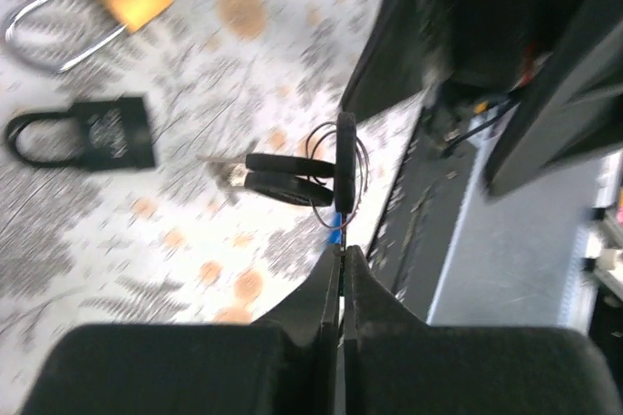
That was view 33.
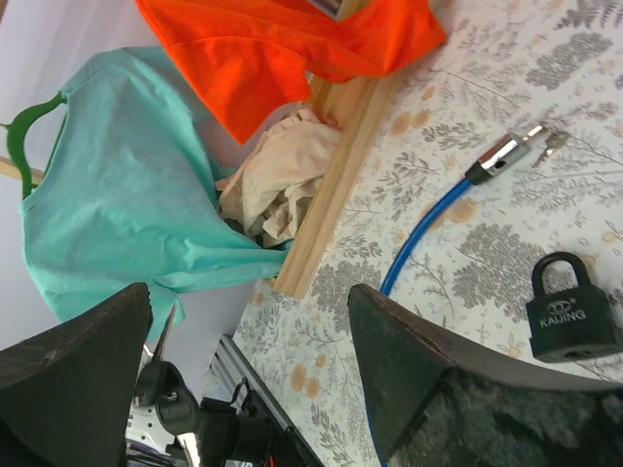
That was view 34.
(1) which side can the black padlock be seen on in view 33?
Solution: left
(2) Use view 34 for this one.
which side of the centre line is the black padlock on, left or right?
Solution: right
